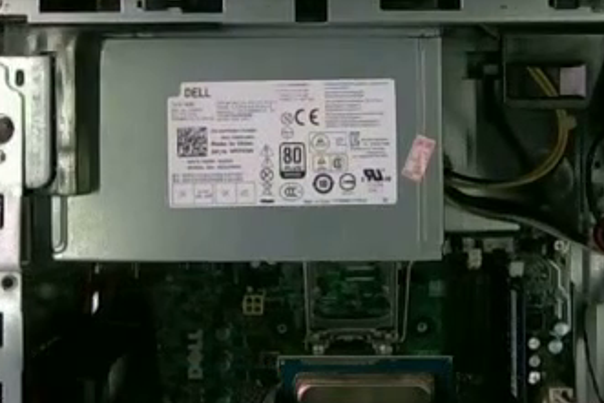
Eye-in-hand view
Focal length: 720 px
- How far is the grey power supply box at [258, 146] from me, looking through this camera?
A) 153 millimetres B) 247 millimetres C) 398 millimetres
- B) 247 millimetres
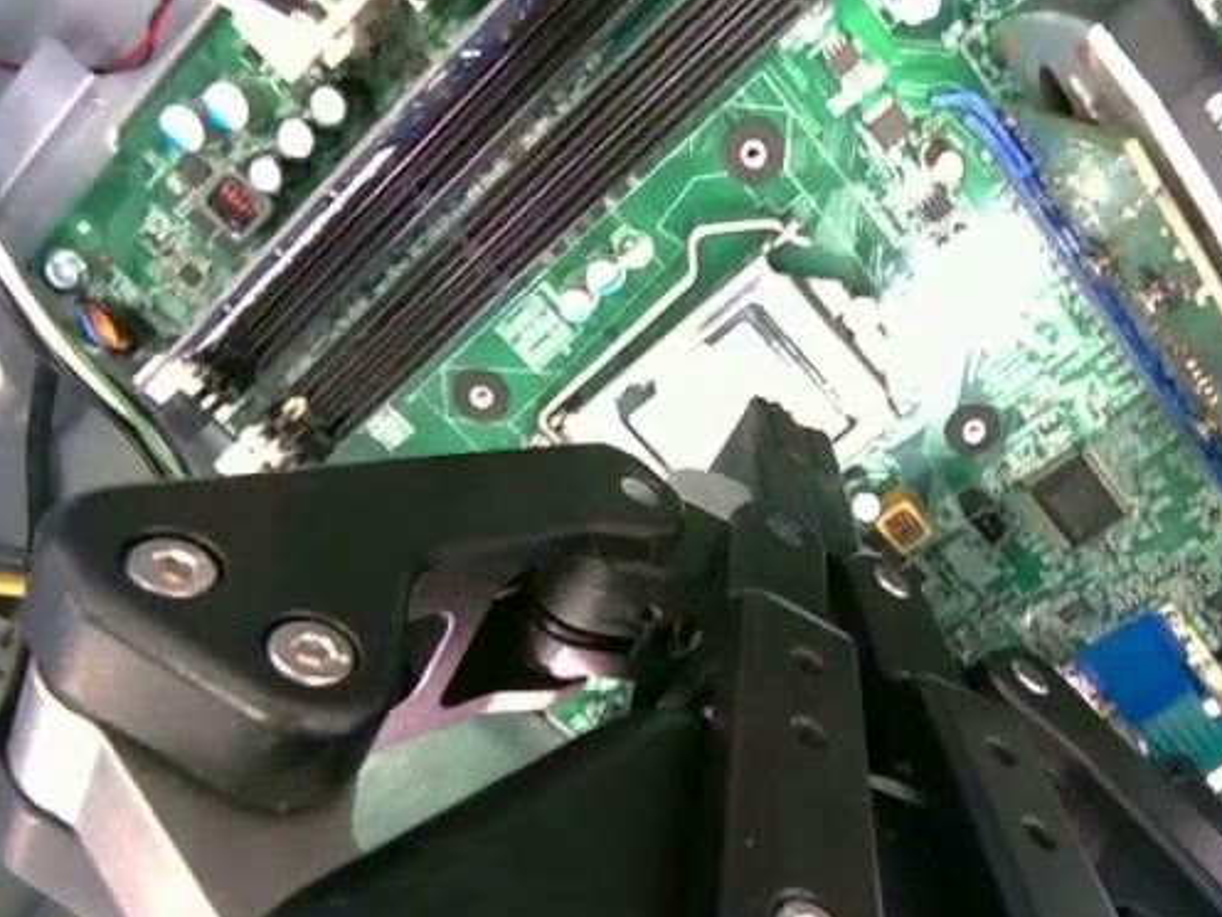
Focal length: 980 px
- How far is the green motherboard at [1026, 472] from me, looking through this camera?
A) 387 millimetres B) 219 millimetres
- B) 219 millimetres
